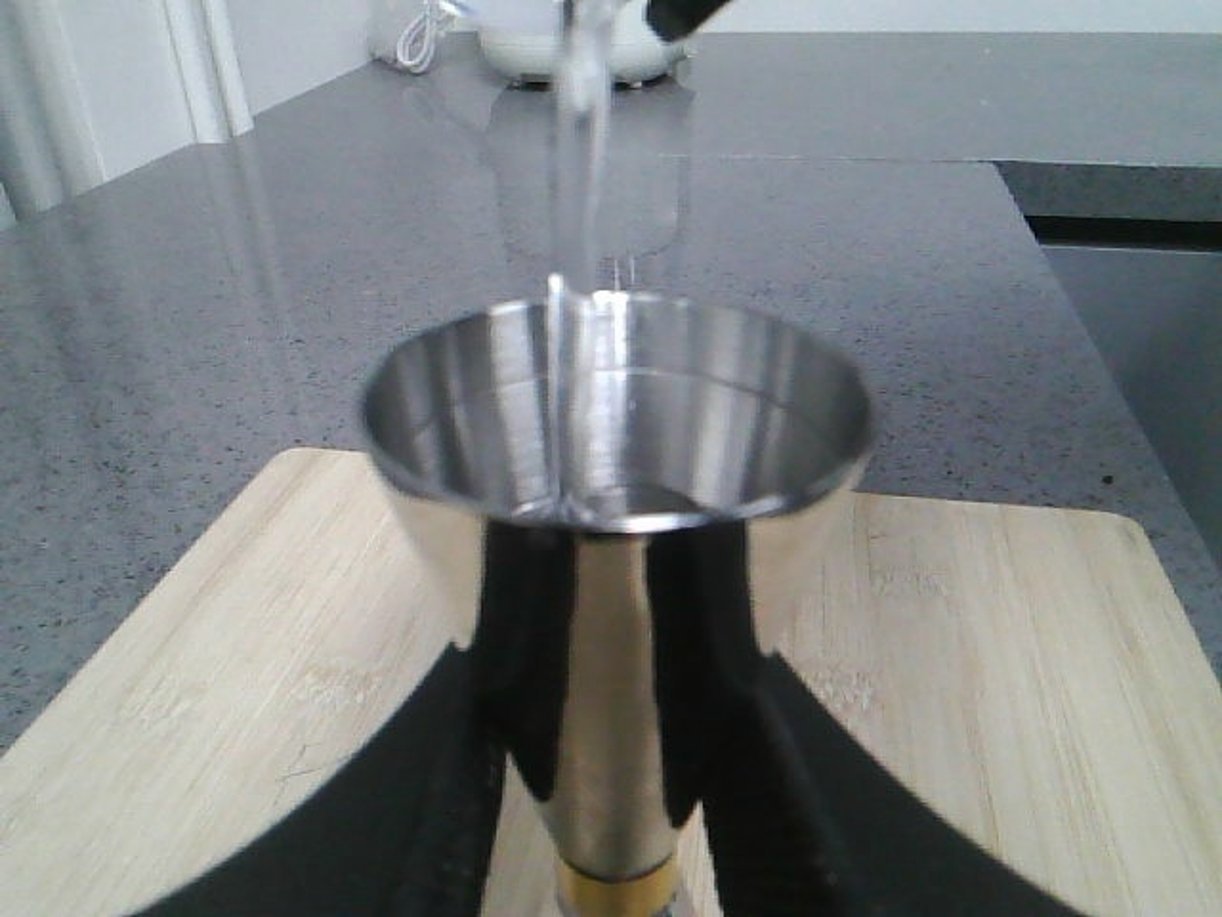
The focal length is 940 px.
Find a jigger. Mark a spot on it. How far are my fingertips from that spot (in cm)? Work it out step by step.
Where the fingertips would meet: at (608, 688), depth ≈ 11.6 cm
Jigger: at (617, 535), depth ≈ 6.6 cm
Forward = object depth - fingertip depth = 6.6 - 11.6 = -5.0 cm
Right of the fingertips ≈ 0.1 cm
Down from the fingertips ≈ -2.5 cm
Total distance = √(forward² + right² + down²) = √((-5.0)² + 0.1² + (-2.5)²) = 5.6 cm
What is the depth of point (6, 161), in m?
0.614
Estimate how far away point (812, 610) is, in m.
0.251
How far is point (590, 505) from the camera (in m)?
0.110
